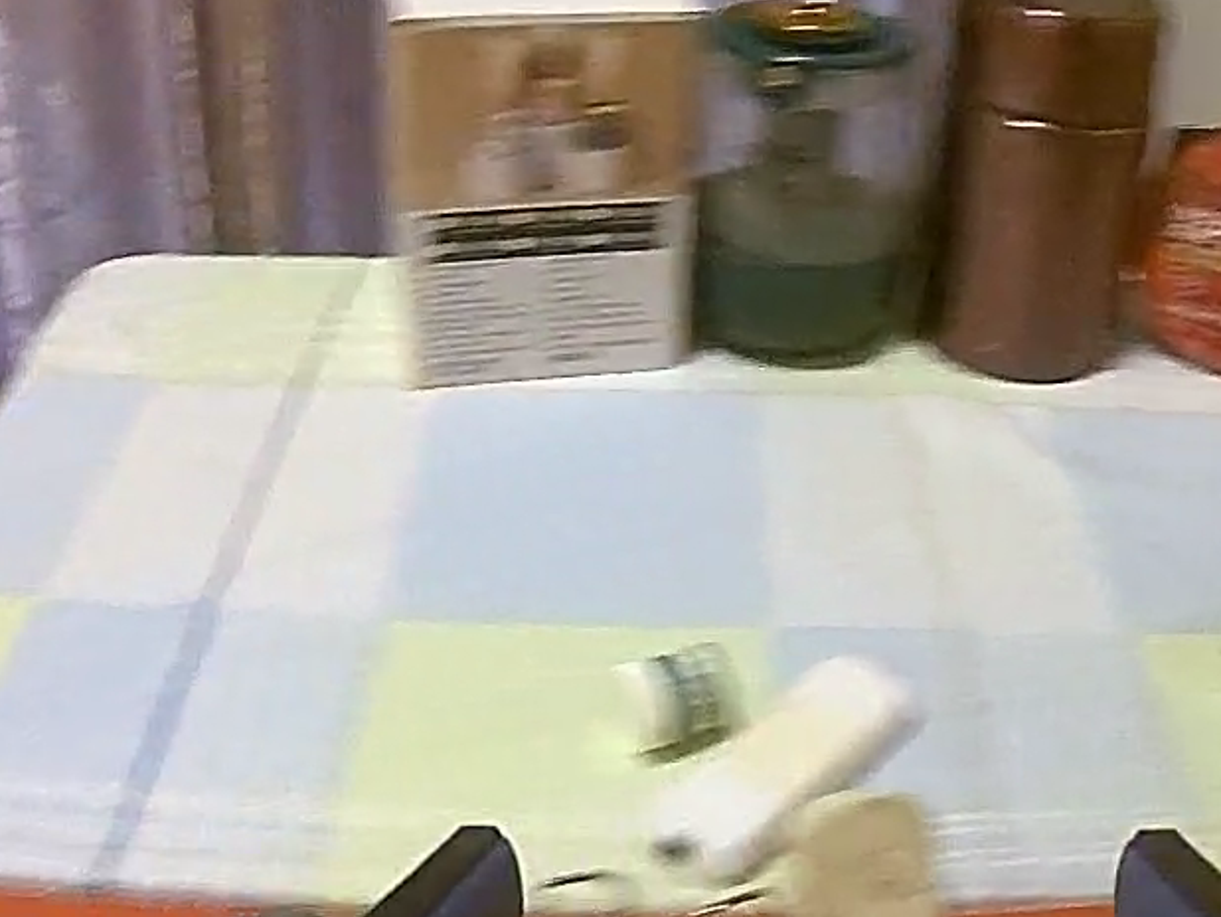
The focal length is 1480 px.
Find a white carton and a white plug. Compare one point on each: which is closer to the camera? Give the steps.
White carton: pixel (538, 159), depth ≈ 63.9 cm
White plug: pixel (862, 902), depth ≈ 43.0 cm
Comparison: 43.0 < 63.9
Answer: white plug
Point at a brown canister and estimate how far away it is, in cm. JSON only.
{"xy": [1050, 168], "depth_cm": 69.3}
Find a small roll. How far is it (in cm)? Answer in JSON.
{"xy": [682, 686], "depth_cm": 49.9}
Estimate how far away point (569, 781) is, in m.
0.49
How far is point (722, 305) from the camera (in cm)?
72.2
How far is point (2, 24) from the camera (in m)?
1.41
